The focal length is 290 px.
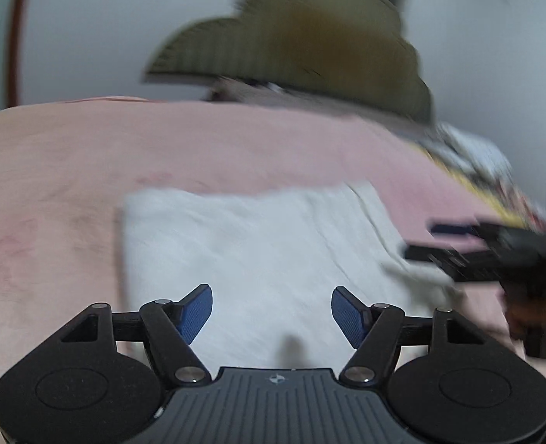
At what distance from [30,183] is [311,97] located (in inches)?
64.69

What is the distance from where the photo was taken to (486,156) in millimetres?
1060

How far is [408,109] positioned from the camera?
2.165m

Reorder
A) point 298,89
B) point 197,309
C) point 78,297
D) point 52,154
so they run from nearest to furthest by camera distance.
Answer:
point 197,309 < point 78,297 < point 52,154 < point 298,89

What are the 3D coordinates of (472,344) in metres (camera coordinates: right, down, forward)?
(0.056, 0.034, 0.062)

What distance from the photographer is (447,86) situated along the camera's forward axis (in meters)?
2.209

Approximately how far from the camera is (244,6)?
128.7 centimetres

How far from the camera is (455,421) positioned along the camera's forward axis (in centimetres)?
3.9

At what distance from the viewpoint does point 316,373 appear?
0.060m

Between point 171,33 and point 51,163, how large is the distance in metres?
1.341

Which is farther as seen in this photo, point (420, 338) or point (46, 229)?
point (46, 229)

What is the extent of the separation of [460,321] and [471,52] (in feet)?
9.703

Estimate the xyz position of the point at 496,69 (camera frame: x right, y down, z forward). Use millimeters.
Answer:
(1923, -1314, 1682)

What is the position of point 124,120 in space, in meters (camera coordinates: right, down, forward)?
(-0.290, -0.198, 0.490)

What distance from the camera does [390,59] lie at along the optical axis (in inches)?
71.98

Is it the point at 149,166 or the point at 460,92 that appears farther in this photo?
the point at 460,92

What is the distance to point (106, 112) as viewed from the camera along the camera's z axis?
505 mm

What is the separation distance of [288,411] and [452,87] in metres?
3.015

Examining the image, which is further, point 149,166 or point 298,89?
point 298,89

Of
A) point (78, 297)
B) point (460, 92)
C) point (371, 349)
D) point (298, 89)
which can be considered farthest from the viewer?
point (460, 92)

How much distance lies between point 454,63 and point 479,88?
376 millimetres

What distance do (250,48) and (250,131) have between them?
1.169 m

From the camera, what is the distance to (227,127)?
1.903ft
